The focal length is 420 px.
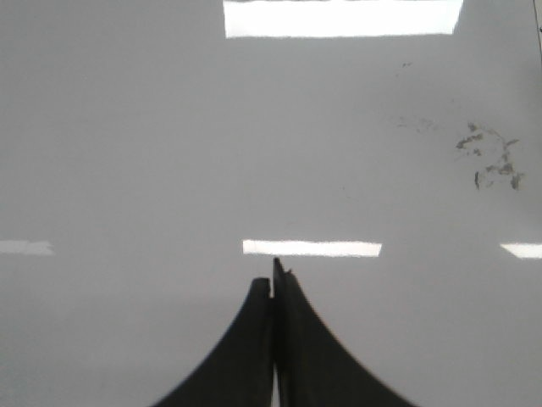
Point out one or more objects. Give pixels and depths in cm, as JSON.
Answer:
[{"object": "board", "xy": [127, 153], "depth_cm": 36.1}]

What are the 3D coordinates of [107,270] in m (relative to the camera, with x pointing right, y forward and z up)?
(-0.131, 0.341, -0.063)

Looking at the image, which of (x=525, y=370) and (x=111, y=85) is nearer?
(x=525, y=370)

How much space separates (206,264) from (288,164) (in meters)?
0.107

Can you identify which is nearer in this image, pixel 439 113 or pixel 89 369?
pixel 89 369

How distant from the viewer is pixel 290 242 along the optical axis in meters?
0.342

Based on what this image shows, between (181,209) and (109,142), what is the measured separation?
8.7 centimetres

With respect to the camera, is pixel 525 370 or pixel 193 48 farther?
pixel 193 48

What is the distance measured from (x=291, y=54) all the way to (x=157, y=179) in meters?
0.162

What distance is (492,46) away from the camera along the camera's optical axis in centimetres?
37.1

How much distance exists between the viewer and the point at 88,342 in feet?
1.086

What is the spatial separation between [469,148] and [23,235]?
38.0cm

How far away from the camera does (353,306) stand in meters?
0.331

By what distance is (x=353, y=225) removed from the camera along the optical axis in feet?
1.125

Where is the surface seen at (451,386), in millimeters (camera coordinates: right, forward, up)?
(138, 318, -145)

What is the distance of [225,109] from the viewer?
1.199ft

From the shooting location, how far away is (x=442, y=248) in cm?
33.7

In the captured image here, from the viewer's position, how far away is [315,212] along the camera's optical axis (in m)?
0.346
